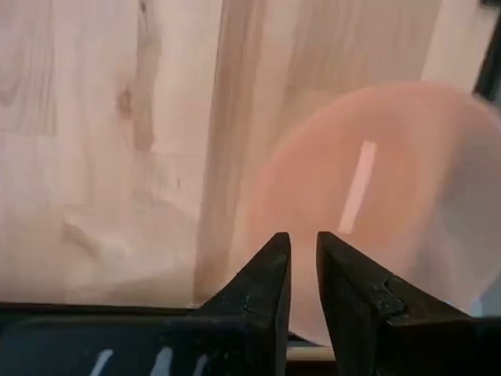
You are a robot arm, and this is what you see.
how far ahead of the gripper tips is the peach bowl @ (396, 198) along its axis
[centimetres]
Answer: Measured along the approach axis, the fingertips are short of the peach bowl @ (396, 198) by 15.2 centimetres.
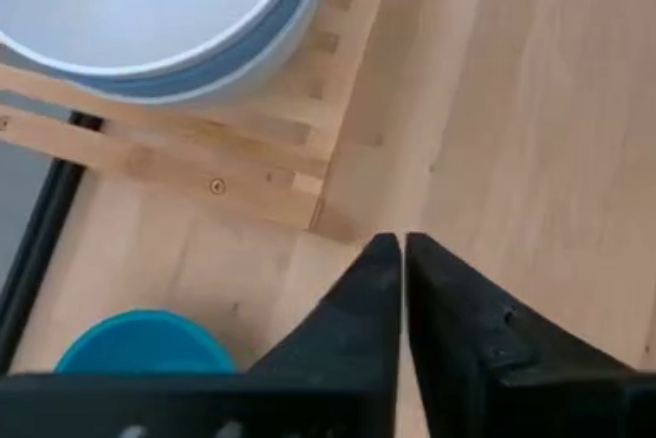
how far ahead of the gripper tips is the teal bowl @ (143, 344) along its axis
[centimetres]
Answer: Measured along the approach axis, the fingertips are short of the teal bowl by 24.1 centimetres.
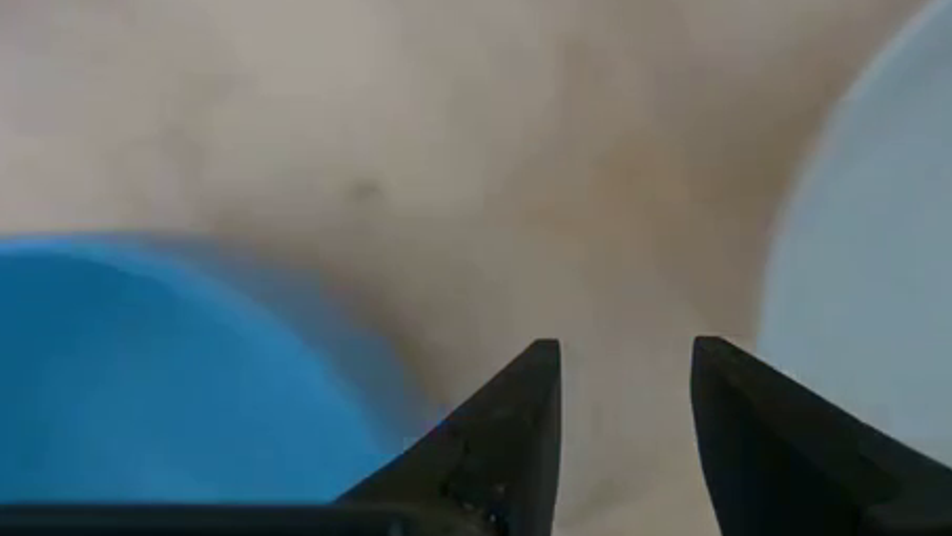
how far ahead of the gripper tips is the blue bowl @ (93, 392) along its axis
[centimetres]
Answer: Measured along the approach axis, the fingertips are short of the blue bowl @ (93, 392) by 8.0 centimetres.
